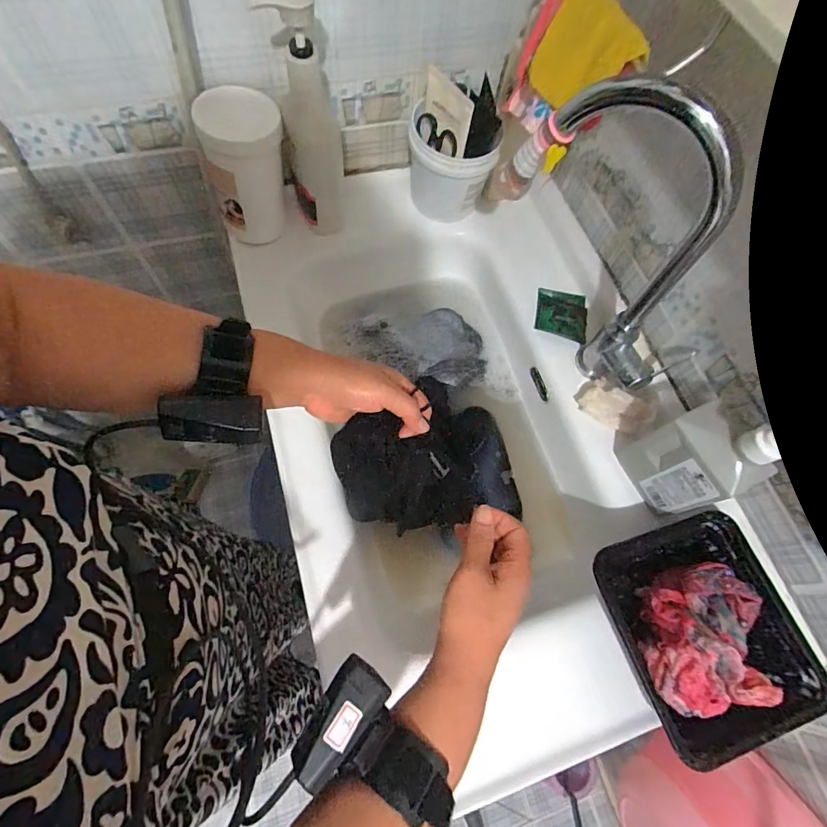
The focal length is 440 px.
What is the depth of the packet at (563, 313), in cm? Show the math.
Opposite edges: (538, 288), (584, 343)
Actual size ~ 9.9 cm
Size in the image = sqrt((584 - 538)**2 + (343 - 288)**2) = 72 px
Depth = focal length * actual size / size in the image = 440 * 9.9 / 72 = 60.5 cm
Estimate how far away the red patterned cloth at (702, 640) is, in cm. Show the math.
Opposite edges: (685, 566), (721, 714)
Actual size ~ 14.3 cm
Size in the image = sqrt((721 - 685)**2 + (714 - 566)**2) = 152 px
Depth = focal length * actual size / size in the image = 440 * 14.3 / 152 = 41.4 cm
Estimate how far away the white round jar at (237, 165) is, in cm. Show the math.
Opposite edges: (227, 85), (270, 243)
Actual size ~ 21.1 cm
Size in the image = sqrt((270 - 227)**2 + (243 - 85)**2) = 164 px
Depth = focal length * actual size / size in the image = 440 * 21.1 / 164 = 56.6 cm
